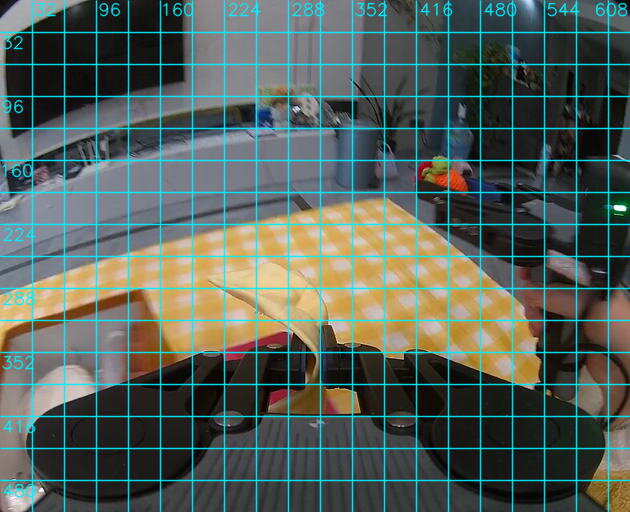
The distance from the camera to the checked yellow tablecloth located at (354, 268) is 0.476 meters.
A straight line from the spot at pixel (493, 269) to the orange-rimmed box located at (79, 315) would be 1.419 meters long.
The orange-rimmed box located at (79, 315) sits 0.237 meters from the camera.
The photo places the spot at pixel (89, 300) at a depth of 0.380 meters.
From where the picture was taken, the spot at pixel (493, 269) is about 1.173 meters away.
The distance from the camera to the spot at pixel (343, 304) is 0.414 meters.
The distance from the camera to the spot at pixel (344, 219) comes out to 0.604 meters.
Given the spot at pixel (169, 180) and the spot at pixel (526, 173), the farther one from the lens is the spot at pixel (526, 173).
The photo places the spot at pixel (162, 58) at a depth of 1.145 meters.
